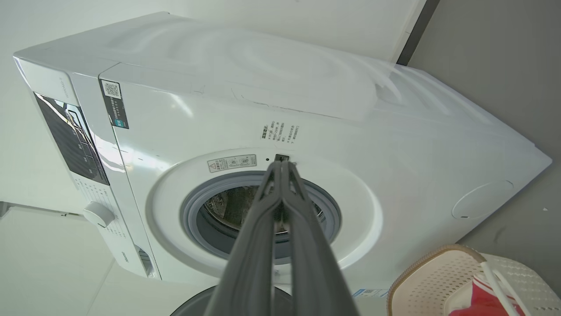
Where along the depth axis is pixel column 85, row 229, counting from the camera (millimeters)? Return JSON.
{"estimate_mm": 1100}

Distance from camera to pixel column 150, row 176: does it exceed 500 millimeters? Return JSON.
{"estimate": false}

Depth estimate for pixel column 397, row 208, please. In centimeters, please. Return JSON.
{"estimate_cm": 39.9}

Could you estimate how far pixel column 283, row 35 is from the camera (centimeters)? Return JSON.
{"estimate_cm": 74.3}

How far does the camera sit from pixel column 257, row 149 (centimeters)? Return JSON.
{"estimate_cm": 33.4}

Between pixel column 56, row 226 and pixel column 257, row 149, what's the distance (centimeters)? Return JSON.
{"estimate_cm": 142.2}

